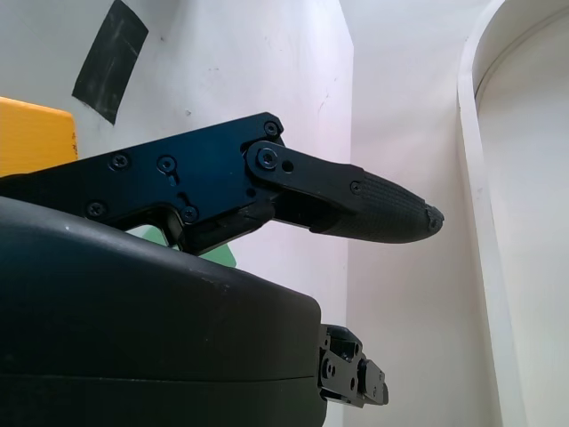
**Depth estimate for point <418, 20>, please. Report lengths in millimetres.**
898 mm.

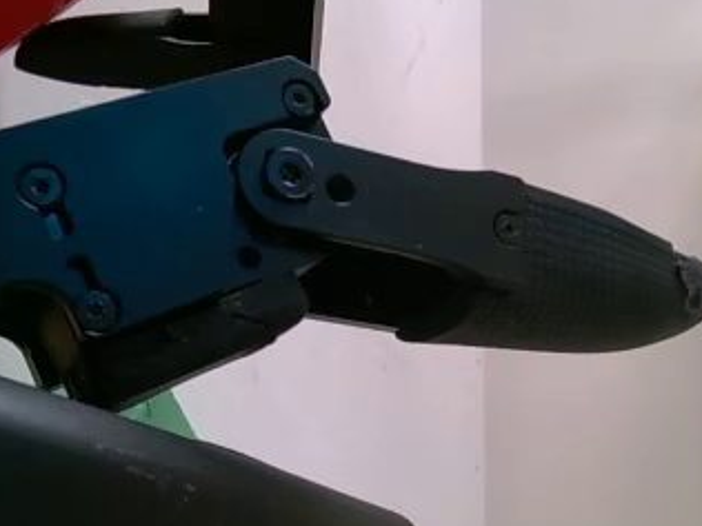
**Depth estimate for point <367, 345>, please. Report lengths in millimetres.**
494 mm.

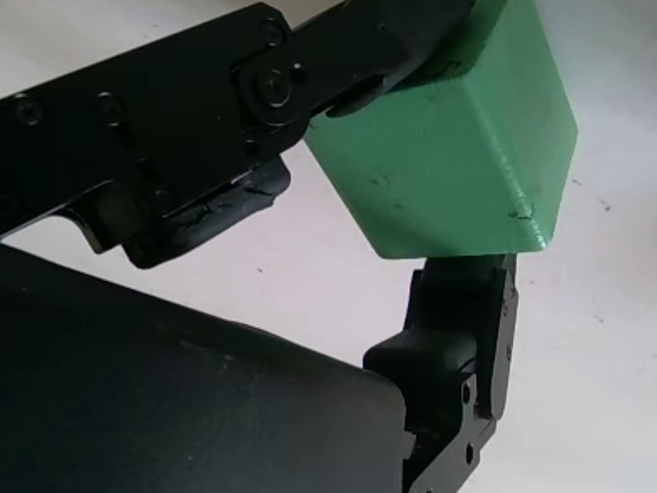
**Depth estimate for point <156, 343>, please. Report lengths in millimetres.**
65 mm.

